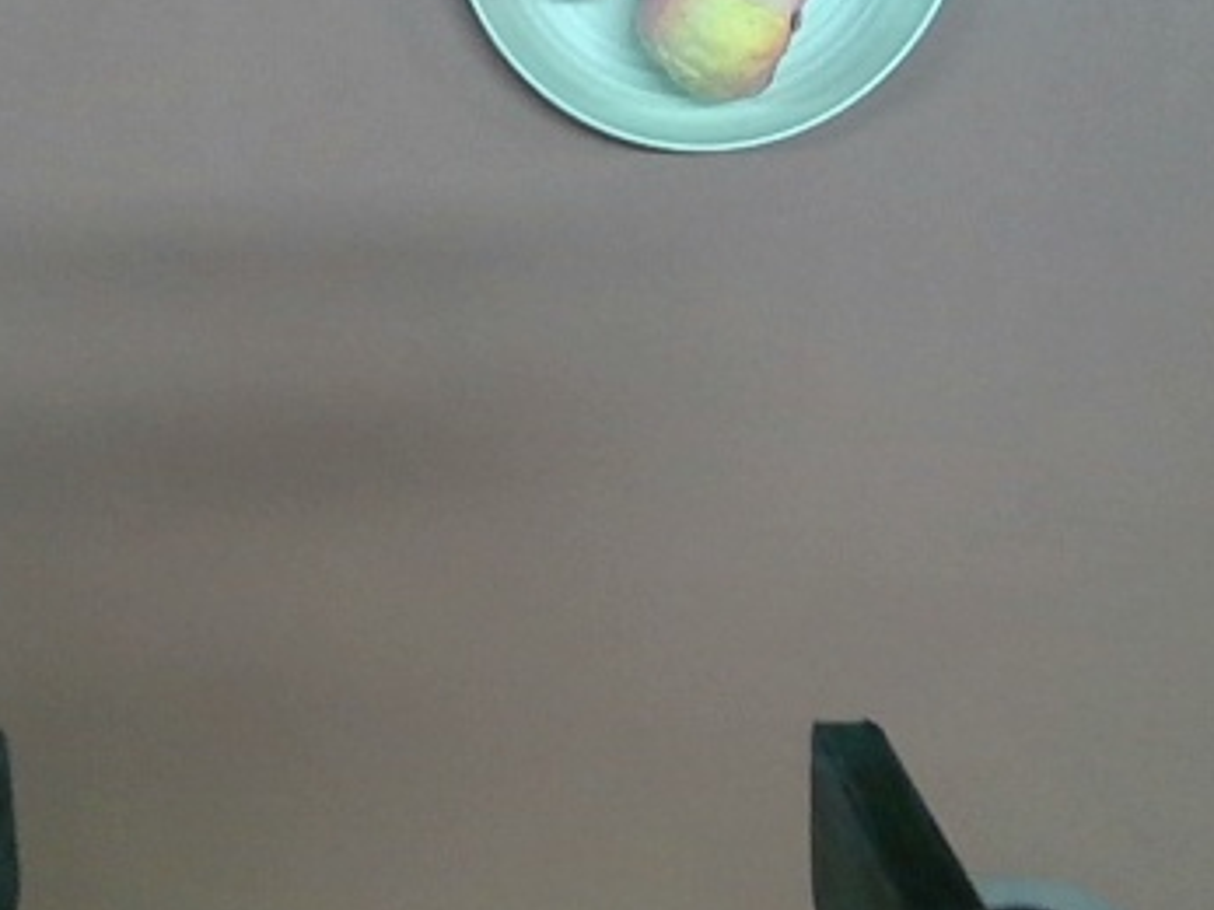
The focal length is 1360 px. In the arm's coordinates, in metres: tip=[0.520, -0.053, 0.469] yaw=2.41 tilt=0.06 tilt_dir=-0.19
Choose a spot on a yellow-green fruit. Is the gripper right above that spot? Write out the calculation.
Yellow-green fruit: pixel (722, 5)
Where the gripper would land: (519, 237)
Offset right in the image ~ 0.083 m
Offset up in the image ~ 0.103 m
Image right, in the arm's axes = (cos(yaw), sin(yaw)) = (cos(2.41), sin(2.41)) = (-0.744, 0.668)
Image up, in the arm's axes = (-sin(yaw), cos(yaw)) = (-0.668, -0.744)
Move = offset right * image right + offset up * image up = 0.083 * (-0.744, 0.668) + 0.103 * (-0.668, -0.744) = (-0.131, -0.021) m
Target = tip + move = (0.520, -0.053) + (-0.131, -0.021) = (0.389, -0.074) m
Distance to move = sqrt((-0.131)**2 + (-0.021)**2) = 0.133 m
Lined up (within 0.02 m)? 0.133 >= 0.02, so no
